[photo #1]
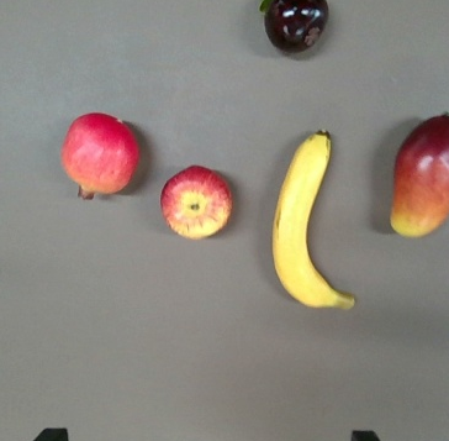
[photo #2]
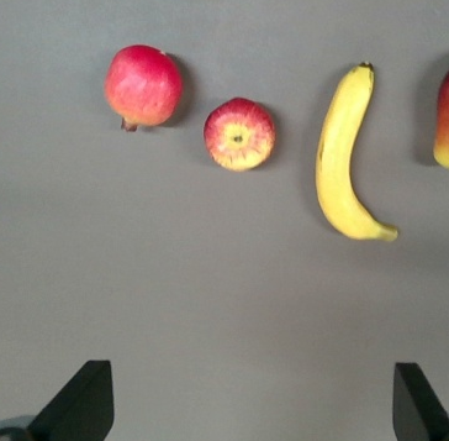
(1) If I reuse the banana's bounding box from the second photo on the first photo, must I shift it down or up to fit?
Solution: down
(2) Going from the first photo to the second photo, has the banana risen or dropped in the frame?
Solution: risen
